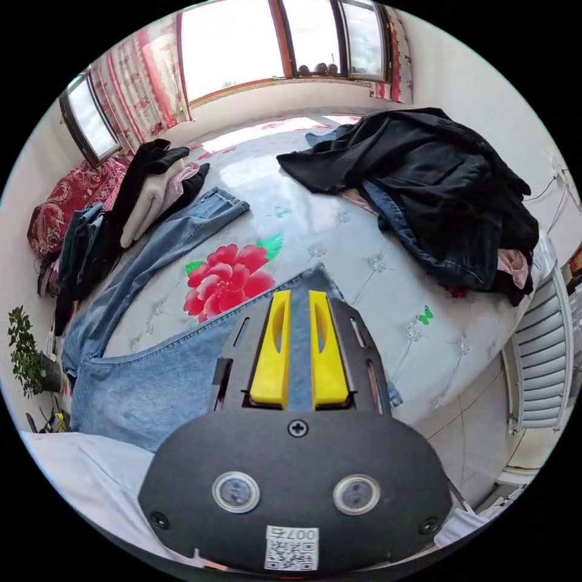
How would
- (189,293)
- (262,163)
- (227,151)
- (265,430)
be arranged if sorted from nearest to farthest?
(265,430)
(189,293)
(262,163)
(227,151)

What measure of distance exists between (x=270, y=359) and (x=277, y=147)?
0.915m

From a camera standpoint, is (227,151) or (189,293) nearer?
(189,293)

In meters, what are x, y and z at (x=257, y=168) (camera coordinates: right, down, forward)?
(-0.129, -0.482, 0.531)

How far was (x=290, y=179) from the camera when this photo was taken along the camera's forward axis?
464mm

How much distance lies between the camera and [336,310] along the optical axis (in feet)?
0.324

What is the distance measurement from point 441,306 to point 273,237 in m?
0.374

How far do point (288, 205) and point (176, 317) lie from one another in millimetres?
373

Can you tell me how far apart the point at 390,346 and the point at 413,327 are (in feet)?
0.193

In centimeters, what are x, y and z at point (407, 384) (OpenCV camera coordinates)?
(18.0, 13.6, 21.3)

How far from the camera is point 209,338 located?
284 mm

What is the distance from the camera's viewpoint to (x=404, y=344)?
0.239 meters

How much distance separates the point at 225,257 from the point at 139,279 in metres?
0.268

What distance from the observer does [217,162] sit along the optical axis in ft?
2.116

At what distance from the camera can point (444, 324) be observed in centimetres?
24.0

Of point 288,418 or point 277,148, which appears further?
point 277,148

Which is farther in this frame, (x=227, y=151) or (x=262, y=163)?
(x=227, y=151)

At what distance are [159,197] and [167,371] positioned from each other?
0.469m

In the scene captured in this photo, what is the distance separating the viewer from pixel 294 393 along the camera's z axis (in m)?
0.229

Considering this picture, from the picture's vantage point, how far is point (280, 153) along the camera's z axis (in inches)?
22.67

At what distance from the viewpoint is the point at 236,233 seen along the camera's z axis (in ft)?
1.260

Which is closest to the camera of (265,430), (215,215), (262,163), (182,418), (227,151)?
(265,430)

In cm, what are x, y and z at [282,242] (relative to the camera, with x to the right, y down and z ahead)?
(-2.1, -11.7, 35.3)
